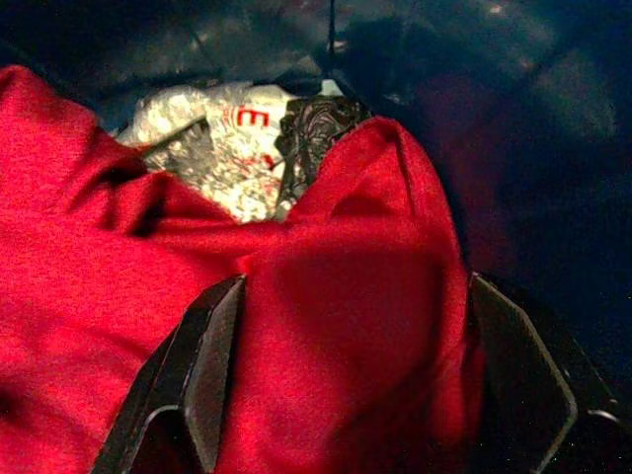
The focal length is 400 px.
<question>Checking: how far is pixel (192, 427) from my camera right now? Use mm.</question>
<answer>69 mm</answer>
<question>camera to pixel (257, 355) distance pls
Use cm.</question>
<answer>9.7 cm</answer>
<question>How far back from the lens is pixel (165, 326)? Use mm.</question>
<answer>103 mm</answer>
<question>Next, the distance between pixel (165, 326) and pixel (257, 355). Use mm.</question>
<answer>26 mm</answer>
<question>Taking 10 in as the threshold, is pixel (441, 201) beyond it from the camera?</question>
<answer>no</answer>
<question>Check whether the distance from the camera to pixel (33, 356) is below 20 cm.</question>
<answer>yes</answer>
